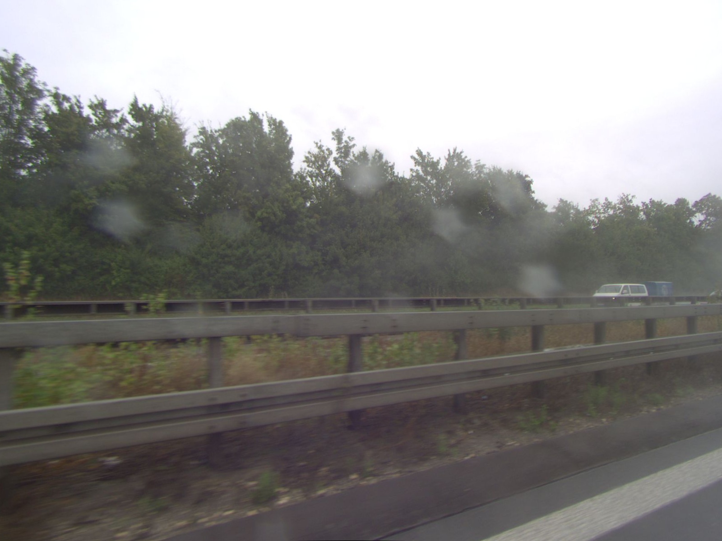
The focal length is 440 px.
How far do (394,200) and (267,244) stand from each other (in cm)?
1342

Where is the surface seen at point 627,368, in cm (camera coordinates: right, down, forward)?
(411, 145, 692)

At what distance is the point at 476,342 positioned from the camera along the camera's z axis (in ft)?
19.2

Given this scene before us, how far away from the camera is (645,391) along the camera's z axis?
5.86m

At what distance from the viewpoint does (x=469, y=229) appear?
40387 mm

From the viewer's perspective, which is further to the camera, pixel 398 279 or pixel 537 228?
pixel 537 228

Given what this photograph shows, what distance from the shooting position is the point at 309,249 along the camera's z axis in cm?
3122

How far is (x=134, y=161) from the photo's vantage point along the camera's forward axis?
27545 mm

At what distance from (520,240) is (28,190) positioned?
130 ft

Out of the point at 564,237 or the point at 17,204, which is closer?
the point at 17,204

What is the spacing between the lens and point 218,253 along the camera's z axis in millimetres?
27347

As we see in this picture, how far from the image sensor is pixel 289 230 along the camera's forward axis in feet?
98.7

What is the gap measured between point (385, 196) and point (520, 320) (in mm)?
33109

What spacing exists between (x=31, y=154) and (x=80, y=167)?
3288mm

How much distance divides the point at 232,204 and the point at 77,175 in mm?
9587

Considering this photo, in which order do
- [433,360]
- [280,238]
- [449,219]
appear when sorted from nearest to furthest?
[433,360]
[280,238]
[449,219]

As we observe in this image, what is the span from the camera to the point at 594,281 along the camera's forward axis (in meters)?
47.5

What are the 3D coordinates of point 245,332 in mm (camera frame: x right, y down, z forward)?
(-915, 471, 3504)

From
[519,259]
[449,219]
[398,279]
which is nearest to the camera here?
[398,279]

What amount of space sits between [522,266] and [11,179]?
3993 cm

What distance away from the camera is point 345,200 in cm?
3670

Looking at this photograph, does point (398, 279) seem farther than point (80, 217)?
Yes

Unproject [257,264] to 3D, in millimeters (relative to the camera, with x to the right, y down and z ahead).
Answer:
(-6521, -384, 27990)
